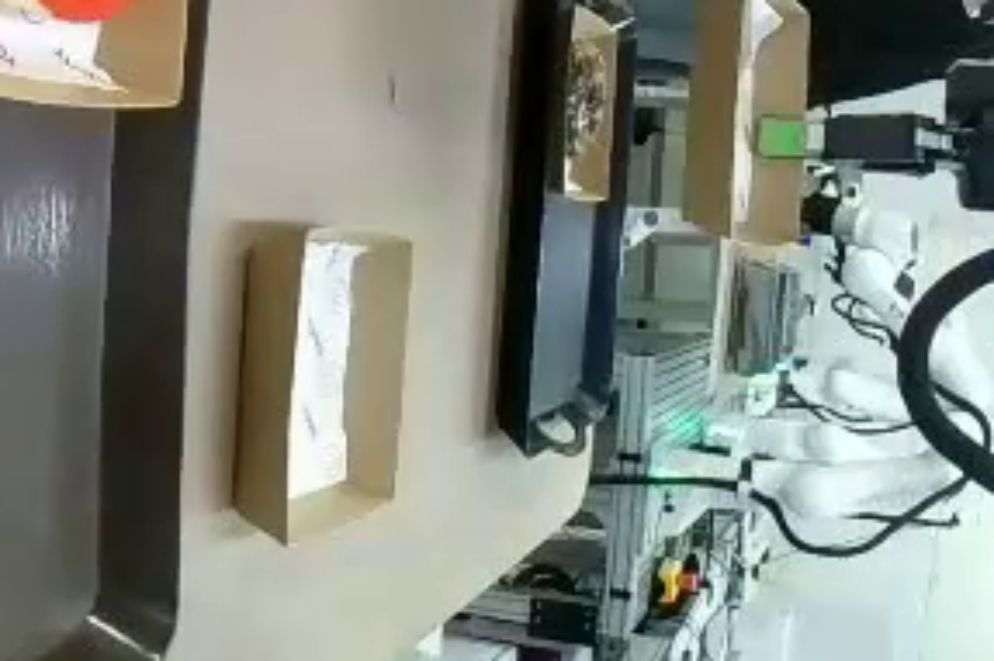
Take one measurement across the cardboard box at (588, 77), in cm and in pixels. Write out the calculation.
Real span ≈ 15.0 cm
Opposite edges: (579, 198), (593, 11)
Apparent span = √((593 − 579)² + (198 − 11)²) = 188 px
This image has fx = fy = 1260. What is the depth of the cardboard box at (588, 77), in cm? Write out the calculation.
Depth = focal length × real span / apparent span = 1260 × 15.0 / 188 = 100.5 cm
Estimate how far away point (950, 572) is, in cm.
419.7
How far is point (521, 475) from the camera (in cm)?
101.6
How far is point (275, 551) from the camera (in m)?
0.606
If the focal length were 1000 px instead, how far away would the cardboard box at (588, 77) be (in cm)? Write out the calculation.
Depth = focal length × real span / apparent span = 1000 × 15.0 / 188 = 79.8 cm
